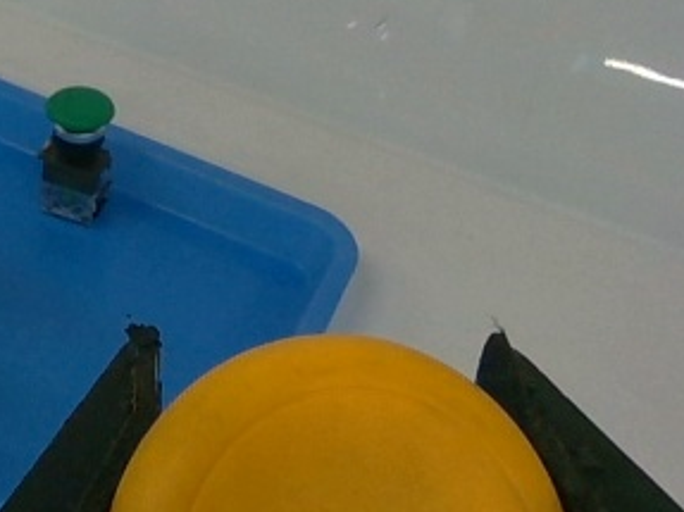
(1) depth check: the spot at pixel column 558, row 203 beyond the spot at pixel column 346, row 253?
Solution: yes
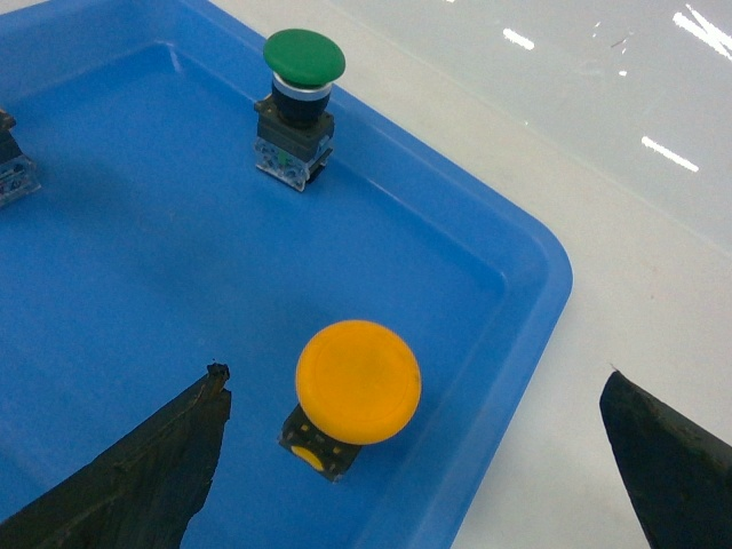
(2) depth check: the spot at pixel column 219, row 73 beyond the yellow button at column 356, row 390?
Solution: yes
